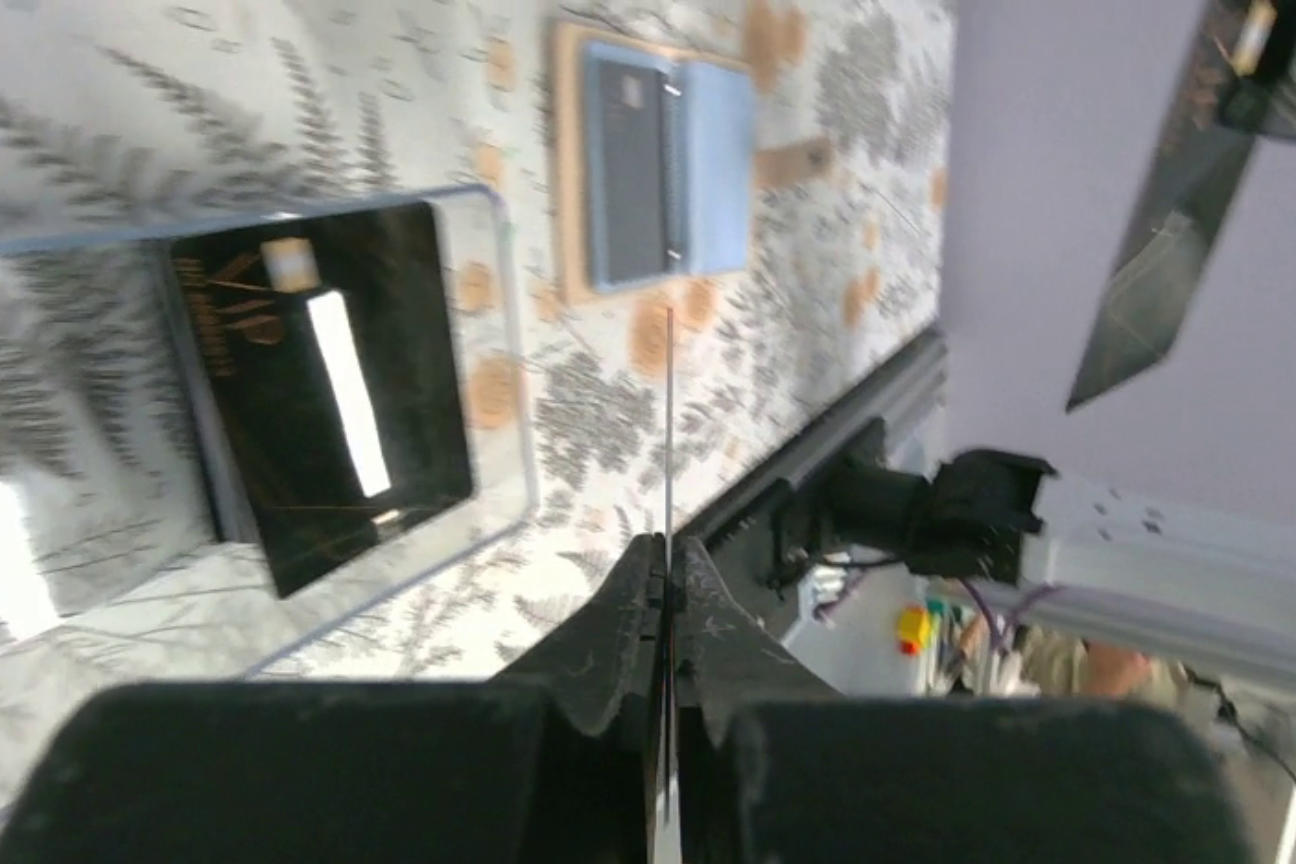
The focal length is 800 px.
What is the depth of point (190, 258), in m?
0.158
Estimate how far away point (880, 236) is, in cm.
62.1
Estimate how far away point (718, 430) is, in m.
0.450
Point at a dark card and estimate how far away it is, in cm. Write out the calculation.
Pixel: (312, 293)
Edges: (301, 220), (355, 557)
Span in the image = √((355 - 301)² + (557 - 220)²) = 341 px
Physical span ≈ 8.3 cm
Distance = focal length · physical span / span in the image = 800 · 8.3 / 341 = 19.5 cm
